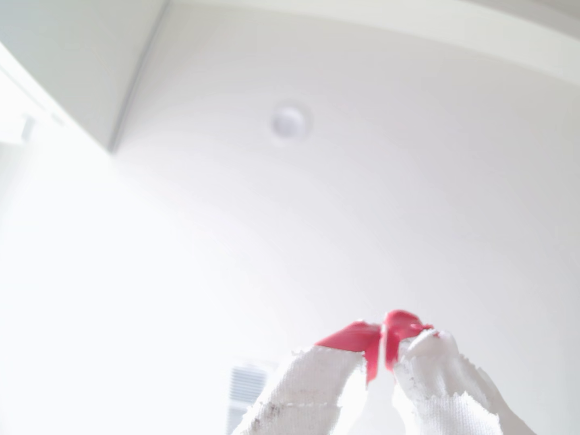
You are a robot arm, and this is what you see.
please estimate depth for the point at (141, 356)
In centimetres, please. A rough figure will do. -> approximately 84 cm
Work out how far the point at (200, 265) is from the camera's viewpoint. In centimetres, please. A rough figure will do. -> approximately 85 cm
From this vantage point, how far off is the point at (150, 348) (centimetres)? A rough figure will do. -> approximately 84 cm
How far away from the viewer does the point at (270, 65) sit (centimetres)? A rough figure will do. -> approximately 88 cm
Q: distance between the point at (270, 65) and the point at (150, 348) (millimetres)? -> approximately 563 mm
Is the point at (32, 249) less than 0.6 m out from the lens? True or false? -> false
